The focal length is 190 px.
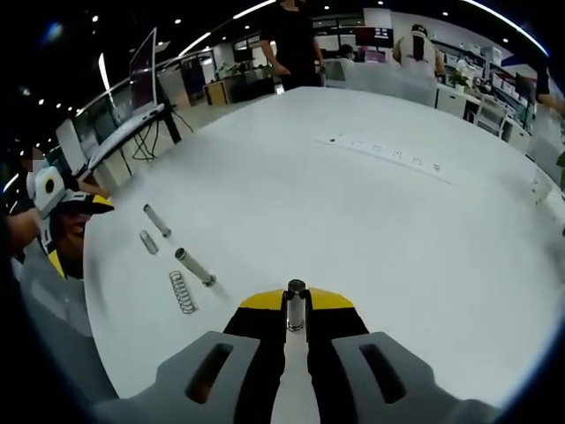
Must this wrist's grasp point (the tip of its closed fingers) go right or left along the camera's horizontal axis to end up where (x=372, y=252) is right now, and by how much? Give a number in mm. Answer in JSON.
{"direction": "right", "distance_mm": 84}

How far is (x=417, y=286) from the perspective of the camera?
0.14 m

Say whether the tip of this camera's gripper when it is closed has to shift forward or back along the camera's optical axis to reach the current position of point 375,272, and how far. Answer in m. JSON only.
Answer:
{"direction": "forward", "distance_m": 0.039}

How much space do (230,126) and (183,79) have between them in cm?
615.8

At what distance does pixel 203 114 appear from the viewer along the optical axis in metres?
4.09

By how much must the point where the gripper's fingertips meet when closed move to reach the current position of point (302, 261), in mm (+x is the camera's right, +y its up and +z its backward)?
(9, 8, -61)

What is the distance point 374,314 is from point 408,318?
0.115 feet

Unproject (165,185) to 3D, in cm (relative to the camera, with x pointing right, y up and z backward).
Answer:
(-27.2, 5.3, -34.5)

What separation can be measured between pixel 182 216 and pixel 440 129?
2.281 ft

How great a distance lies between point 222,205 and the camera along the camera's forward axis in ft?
0.88

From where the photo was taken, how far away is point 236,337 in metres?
0.06

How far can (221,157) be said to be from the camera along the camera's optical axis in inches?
14.94

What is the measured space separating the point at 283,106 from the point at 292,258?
0.59 m

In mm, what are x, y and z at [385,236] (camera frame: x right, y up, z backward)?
(109, -31, -192)

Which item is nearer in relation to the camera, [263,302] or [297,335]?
[263,302]

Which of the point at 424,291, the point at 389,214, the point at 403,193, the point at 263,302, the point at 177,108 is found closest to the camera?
the point at 263,302

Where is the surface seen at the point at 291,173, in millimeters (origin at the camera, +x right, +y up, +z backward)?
(4, 57, -298)

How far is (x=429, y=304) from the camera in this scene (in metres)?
0.13

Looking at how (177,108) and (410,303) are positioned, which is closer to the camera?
(410,303)

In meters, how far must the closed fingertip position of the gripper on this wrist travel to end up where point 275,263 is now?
0.07

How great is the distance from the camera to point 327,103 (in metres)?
0.58

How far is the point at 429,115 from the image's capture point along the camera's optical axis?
0.48 meters

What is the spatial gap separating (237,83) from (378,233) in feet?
17.50

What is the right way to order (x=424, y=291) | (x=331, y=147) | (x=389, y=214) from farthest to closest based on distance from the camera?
(x=331, y=147) > (x=389, y=214) > (x=424, y=291)

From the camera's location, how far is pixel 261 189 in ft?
0.92

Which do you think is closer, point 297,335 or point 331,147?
point 297,335

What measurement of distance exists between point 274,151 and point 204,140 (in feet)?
0.88
